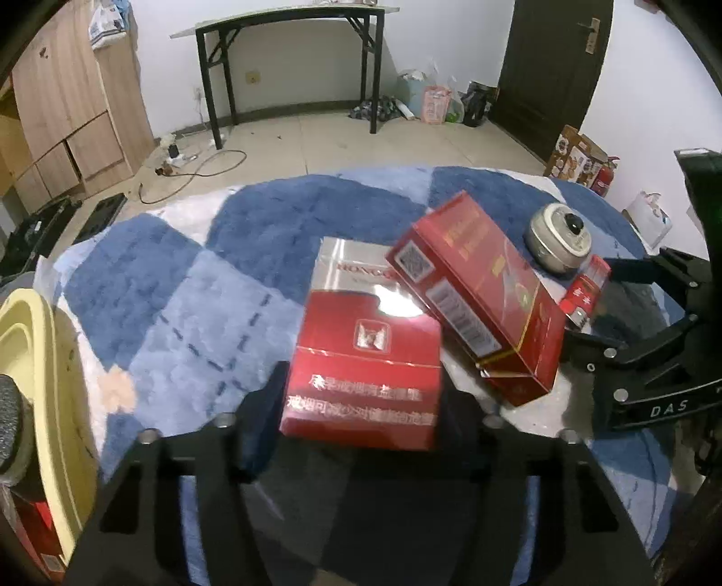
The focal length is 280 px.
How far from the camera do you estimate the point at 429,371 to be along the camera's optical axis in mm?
93

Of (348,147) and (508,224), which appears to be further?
(348,147)

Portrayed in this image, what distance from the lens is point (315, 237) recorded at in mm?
152

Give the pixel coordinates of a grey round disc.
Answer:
[11,428]

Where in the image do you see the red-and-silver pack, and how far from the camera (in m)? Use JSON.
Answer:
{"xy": [365, 355], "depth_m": 0.094}

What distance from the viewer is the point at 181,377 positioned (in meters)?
0.11

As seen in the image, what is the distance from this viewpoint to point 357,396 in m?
0.09

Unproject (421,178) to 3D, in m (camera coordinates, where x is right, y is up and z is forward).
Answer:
(0.046, 0.089, 0.185)

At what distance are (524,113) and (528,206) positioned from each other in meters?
1.88

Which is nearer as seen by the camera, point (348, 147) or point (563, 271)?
point (563, 271)

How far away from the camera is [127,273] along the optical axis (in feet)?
0.45

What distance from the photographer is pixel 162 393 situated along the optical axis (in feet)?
0.35

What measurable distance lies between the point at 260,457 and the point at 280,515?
45 mm

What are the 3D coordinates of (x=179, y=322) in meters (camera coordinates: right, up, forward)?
(-0.094, -0.011, 0.125)

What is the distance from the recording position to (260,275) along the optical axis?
141 millimetres

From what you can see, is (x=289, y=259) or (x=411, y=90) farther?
(x=411, y=90)

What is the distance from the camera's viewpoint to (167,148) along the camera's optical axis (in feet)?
3.62

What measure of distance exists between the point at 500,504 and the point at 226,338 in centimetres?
12.6

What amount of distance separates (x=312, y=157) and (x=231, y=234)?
1189 mm
